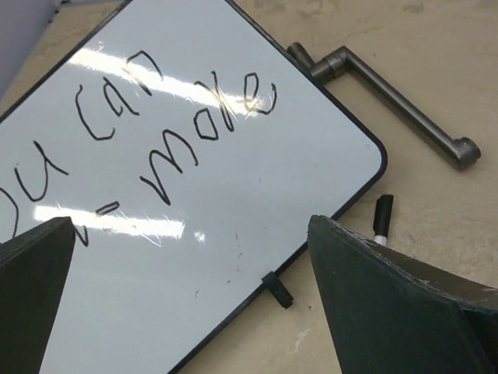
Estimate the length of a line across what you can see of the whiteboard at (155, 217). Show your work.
Real size ≈ 29.6 cm
Edge pixels: (32, 89), (242, 307)
Size in pixels = √((242 − 32)² + (307 − 89)²) = 303 px
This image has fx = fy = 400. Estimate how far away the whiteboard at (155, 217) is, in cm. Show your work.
Distance = focal length × real size / size in pixels = 400 × 29.6 / 303 = 39.1 cm
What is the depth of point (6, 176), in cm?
40.1
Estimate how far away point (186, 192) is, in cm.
38.4
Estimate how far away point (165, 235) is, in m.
0.380
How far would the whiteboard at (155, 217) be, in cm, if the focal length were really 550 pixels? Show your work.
Distance = focal length × real size / size in pixels = 550 × 29.6 / 303 = 53.7 cm
